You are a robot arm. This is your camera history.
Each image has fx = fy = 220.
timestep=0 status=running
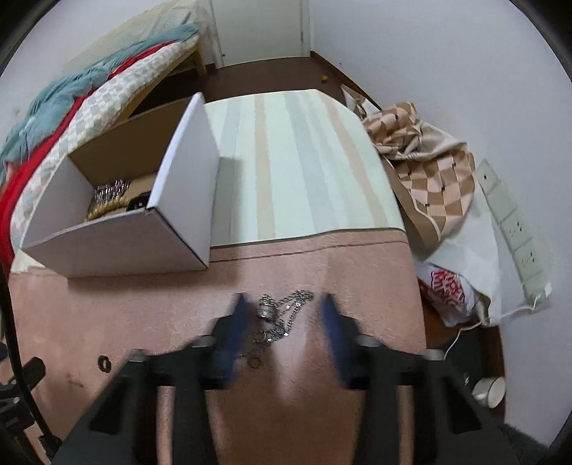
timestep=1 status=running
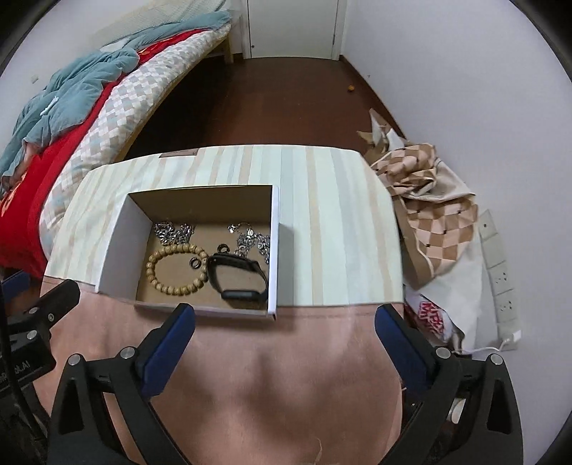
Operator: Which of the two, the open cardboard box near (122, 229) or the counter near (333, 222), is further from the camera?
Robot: The counter.
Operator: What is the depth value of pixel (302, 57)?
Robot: 60.8 inches.
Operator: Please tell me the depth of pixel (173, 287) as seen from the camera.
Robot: 8.7 inches.
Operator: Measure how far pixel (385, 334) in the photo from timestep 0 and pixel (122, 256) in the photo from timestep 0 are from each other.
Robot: 6.5 inches.
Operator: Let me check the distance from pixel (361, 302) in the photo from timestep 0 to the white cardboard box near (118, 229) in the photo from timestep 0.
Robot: 5.4 inches.
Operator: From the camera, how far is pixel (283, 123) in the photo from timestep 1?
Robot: 40.1 inches.
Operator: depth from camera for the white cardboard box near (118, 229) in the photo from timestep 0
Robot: 3.3 inches.
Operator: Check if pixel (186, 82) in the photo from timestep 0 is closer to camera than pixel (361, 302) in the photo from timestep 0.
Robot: No.
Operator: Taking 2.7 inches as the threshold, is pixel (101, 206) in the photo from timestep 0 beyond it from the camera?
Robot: Yes.
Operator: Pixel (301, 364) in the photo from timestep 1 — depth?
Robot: 7.7 inches.
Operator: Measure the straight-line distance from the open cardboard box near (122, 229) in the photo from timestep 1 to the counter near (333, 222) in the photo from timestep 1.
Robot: 9.6 inches.
